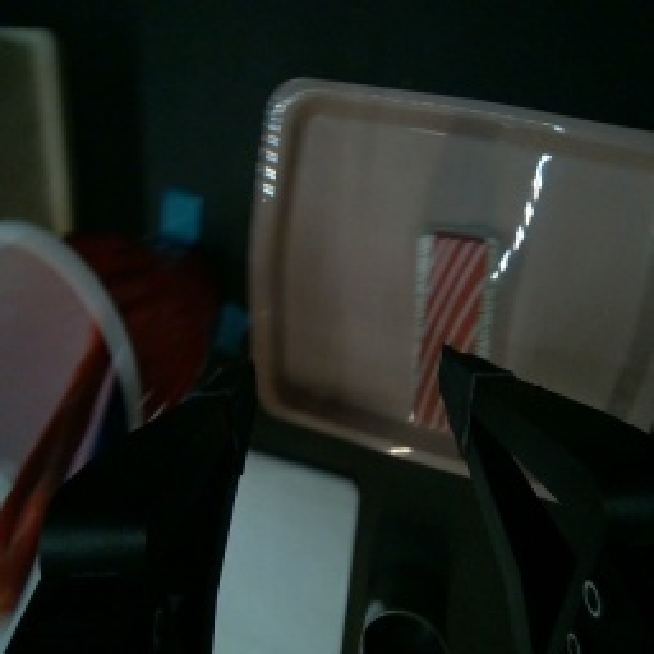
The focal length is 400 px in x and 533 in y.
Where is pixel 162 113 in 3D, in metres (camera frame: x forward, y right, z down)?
(0.282, -0.116, -0.114)

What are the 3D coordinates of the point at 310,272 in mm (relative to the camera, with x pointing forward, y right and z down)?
(289, -12, -30)

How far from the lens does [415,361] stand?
11.28 inches

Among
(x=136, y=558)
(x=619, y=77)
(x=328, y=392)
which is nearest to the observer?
(x=136, y=558)

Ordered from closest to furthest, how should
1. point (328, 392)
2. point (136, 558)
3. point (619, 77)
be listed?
point (136, 558) < point (619, 77) < point (328, 392)

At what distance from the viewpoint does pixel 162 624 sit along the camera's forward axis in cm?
7.6

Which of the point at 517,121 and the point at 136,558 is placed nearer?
the point at 136,558

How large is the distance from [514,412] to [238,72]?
24.3 cm

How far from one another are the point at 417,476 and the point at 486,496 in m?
0.206

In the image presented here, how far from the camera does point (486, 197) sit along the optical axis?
253mm

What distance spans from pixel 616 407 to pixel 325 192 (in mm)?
225

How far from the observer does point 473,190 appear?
0.253 m

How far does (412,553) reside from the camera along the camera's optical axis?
0.331 m

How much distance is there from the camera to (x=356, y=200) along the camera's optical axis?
0.885 feet

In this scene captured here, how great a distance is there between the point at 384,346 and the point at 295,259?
80 millimetres

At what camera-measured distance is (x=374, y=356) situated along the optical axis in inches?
11.57

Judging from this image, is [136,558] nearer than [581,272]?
Yes

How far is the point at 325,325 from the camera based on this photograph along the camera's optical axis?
29.6 cm

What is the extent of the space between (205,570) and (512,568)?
79 mm

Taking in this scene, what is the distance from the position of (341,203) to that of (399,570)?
9.12 inches

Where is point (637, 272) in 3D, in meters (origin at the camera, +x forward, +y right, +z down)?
(0.246, 0.192, -0.026)

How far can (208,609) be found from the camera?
0.329ft
